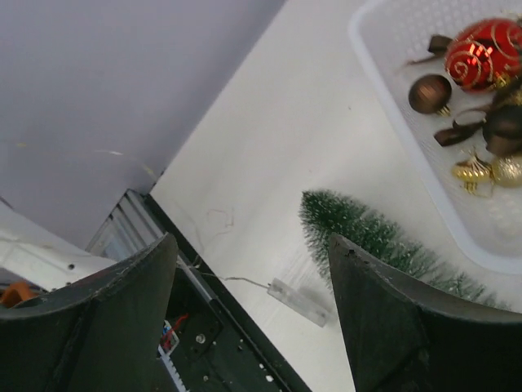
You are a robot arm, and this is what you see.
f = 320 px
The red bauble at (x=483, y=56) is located 34 centimetres from the end effector's fingertips.
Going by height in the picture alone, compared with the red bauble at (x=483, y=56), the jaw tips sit lower.
